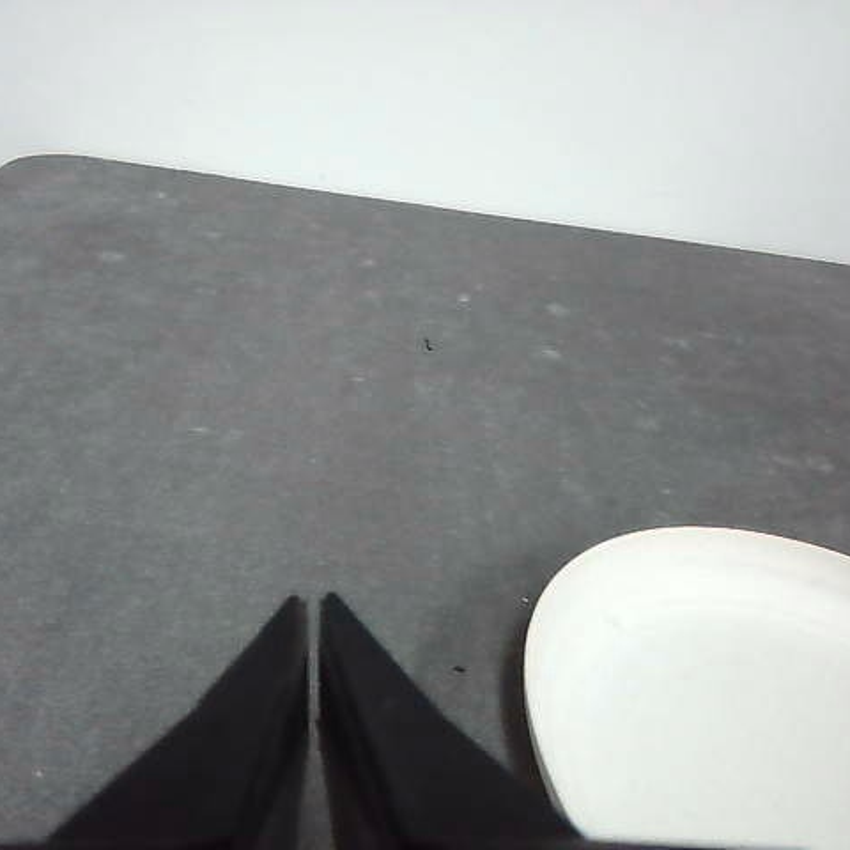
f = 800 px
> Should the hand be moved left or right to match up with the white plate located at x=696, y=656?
right
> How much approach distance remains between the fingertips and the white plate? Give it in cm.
14.4 cm
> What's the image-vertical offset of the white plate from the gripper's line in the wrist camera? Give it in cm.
11.2 cm down
